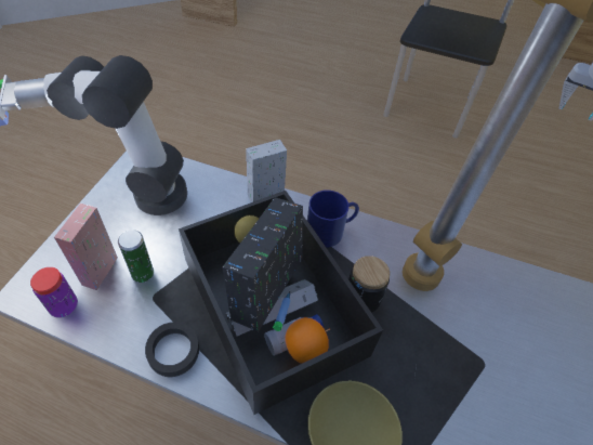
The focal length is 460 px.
State how much farther from the camera the can seen at 135,256 is than the box seen at 264,263. Round it. Reply in plain English.
=> About 12 cm further away.
Find the depth of the mug seen at 329,209. Round it. Reply in plain English.
=> The mug seen at 329,209 sits about 113 cm away.
How much is the distance from the box seen at 264,263 to the can seen at 135,256? Round it. Reply in plain English.
=> My estimate is 30 cm.
Point 35,199 closer than 400 cm to the lens? True or false?
=> true
distance from camera to point 110,142? Round it. Reply in plain English.
=> Maybe 232 cm.
Say which is nearer to the lens: point 323,231 or point 545,57. Reply in plain English.
=> Point 545,57 is the nearer one.
